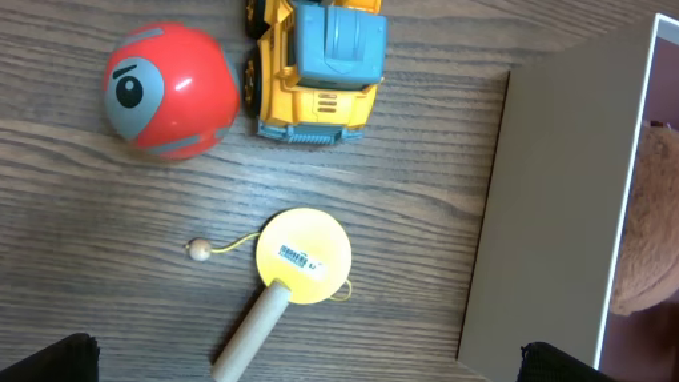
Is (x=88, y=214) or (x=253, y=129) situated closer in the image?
(x=88, y=214)

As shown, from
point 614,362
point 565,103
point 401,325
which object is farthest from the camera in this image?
point 614,362

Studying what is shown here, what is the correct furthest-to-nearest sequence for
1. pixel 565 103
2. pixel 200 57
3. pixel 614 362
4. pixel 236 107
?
pixel 614 362, pixel 565 103, pixel 236 107, pixel 200 57

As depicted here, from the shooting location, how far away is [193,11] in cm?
22.4

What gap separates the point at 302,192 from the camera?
0.24 m

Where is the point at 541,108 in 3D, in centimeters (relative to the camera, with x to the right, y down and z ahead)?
(11.5, -4.7, 25.7)

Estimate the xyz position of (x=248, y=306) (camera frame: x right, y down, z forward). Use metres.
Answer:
(-0.050, 0.063, 0.230)

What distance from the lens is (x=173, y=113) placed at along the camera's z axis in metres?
0.17

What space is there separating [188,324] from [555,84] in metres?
0.24

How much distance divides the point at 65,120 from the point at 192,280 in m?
0.10

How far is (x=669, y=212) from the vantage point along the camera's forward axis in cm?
21.5

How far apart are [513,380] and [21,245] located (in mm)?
256

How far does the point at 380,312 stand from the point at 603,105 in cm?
15.8

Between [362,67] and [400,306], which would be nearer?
[362,67]

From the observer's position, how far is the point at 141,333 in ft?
0.69

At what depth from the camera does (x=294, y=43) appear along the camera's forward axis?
0.581ft

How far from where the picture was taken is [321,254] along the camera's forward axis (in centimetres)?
22.6

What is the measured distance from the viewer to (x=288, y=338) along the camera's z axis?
237 millimetres

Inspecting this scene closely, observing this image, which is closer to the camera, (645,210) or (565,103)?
(645,210)

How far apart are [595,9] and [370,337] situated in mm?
272

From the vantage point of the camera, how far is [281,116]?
20.0 centimetres

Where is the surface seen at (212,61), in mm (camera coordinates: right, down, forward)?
(-52, -53, 175)

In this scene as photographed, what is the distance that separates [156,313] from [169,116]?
0.11 meters
